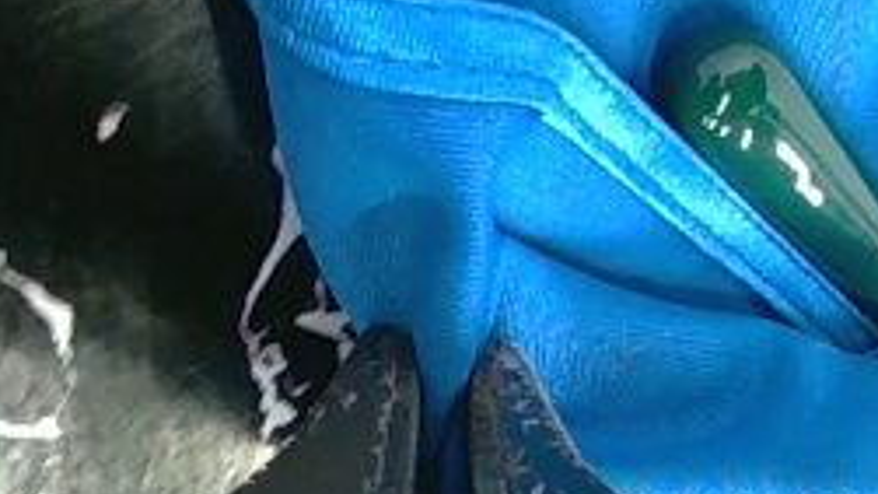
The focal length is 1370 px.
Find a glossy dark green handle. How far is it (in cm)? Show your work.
Position in the image: (802, 173)
Endpoints: (777, 223), (844, 156)
Apparent size = √((844 − 777)² + (223 − 156)²) = 95 px
True size ≈ 1.2 cm
Depth = focal length × true size / apparent size = 1370 × 1.2 / 95 = 17.3 cm
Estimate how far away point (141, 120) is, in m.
0.12
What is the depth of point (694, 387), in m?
0.17
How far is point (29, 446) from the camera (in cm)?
13.4
